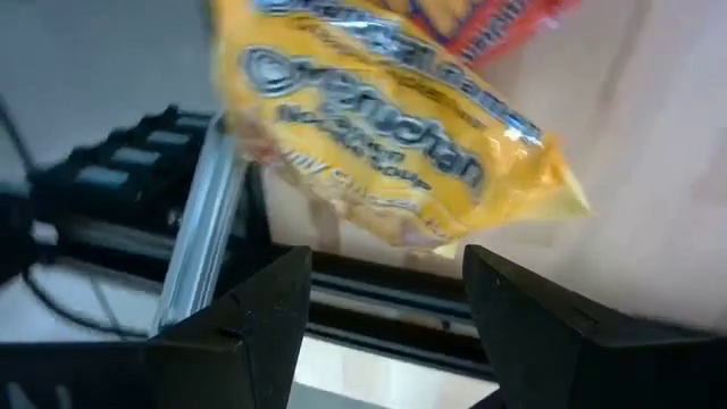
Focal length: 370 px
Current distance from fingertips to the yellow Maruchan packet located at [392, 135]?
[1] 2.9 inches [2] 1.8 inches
[2] 1.8 inches
